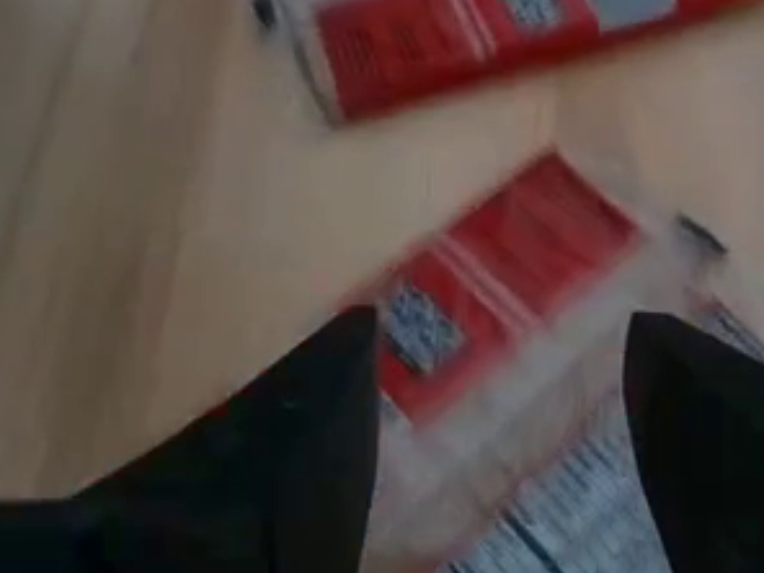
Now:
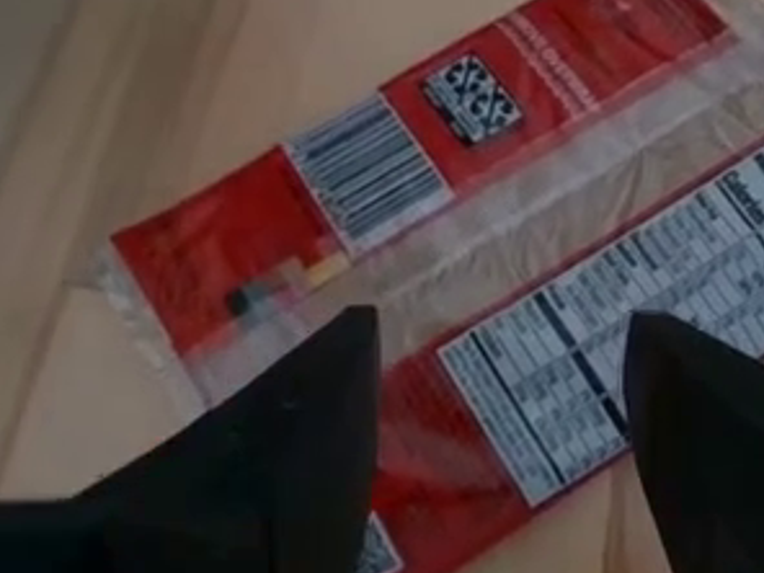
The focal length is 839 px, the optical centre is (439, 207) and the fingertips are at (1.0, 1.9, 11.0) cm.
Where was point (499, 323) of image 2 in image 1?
[476, 550]
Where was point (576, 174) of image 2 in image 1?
[526, 386]
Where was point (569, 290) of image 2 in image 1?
[536, 503]
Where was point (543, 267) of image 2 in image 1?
[509, 484]
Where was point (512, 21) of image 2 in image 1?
[444, 246]
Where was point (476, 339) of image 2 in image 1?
[456, 570]
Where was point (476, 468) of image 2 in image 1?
out of view
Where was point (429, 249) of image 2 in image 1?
[402, 482]
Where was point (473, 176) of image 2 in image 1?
[430, 404]
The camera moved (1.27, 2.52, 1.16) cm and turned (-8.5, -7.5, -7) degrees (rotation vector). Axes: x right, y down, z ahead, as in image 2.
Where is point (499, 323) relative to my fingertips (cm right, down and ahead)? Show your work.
In image 1: (476, 550)
Lens distortion: small
With the camera's turn undone = (476, 550) rotated by (8.5, 7.5, 7) degrees = (549, 424)
Disparity in y = 424 - 323 = 101 px
Pixels from centre = 424 - 207 = 217 px
Depth = (focal length · move down - pixels from centre · move ahead) / disparity = (839 · 2.52 - 217 · 1.16) / 101 = (2114.28 - 251.72) / 101 = 1862.56 / 101 = 18.4 cm
Right of the camera = (x - centre x) · depth / focal length = (499 - 439) · 18.4 / 839 = 1.3 cm
Down from the camera = (y - centre y) · depth / focal length = (323 - 207) · 18.4 / 839 = 2.5 cm
Offset = (right, down, depth) - fingertips = (1.3, 2.5, 18.4) - (1.0, 1.9, 11.0) = (0.3, 0.6, 7.4) cm
If I closed now, would that point be between the fingertips? no
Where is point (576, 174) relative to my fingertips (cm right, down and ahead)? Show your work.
In image 1: (526, 386)
Lens distortion: small
With the camera's turn undone = (526, 386) rotated by (8.5, 7.5, 7) degrees = (621, 277)
Disparity in y = 277 - 174 = 103 px
Pixels from centre = 277 - 207 = 70 px
Depth = (focal length · move down - pixels from centre · move ahead) / disparity = (839 · 2.52 - 70 · 1.16) / 103 = (2114.28 - 81.2) / 103 = 2033.08 / 103 = 19.7 cm
Right of the camera = (x - centre x) · depth / focal length = (576 - 439) · 19.7 / 839 = 3.2 cm
Down from the camera = (y - centre y) · depth / focal length = (174 - 207) · 19.7 / 839 = -0.8 cm
Offset = (right, down, depth) - fingertips = (3.2, -0.8, 19.7) - (1.0, 1.9, 11.0) = (2.2, -2.7, 8.7) cm
If I closed now, would that point be between the fingertips? no
